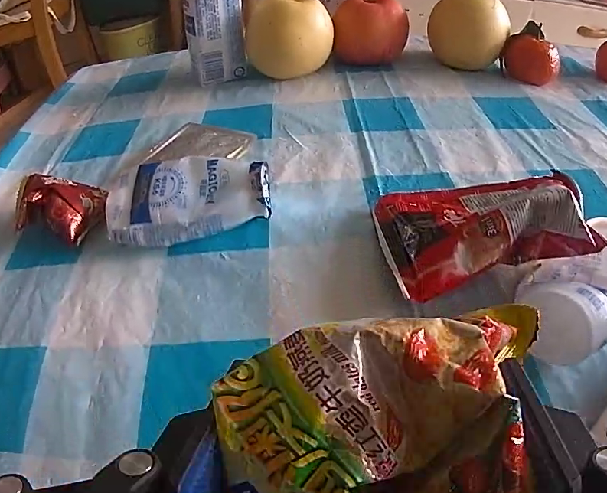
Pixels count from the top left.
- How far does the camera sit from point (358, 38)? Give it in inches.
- 15.4in
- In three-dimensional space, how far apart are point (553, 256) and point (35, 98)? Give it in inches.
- 75.4in
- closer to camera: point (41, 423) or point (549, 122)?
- point (41, 423)
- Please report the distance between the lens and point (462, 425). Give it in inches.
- 3.4in
